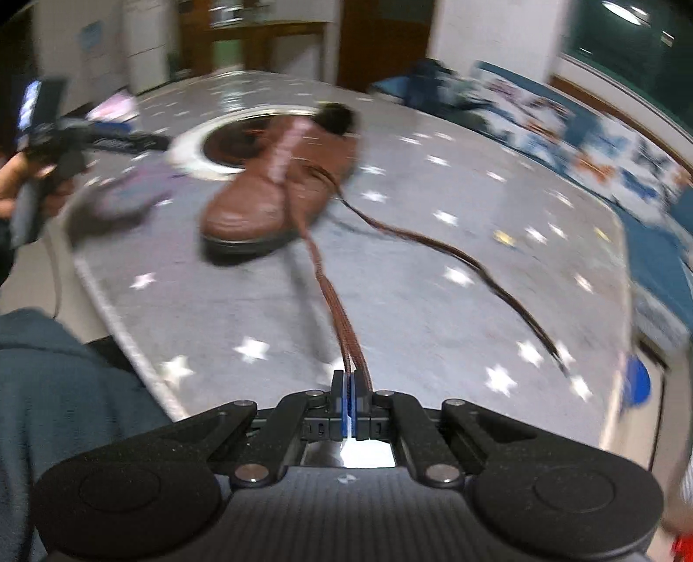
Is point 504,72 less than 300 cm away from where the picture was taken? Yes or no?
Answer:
yes
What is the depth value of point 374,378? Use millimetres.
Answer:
Somewhere near 226 mm.
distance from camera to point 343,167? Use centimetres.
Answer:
35.1 cm, roughly.
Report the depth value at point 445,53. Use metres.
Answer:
Maybe 1.700 m.
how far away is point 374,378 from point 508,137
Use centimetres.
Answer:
That's roughly 164.9 cm.
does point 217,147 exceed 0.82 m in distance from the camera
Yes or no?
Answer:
no
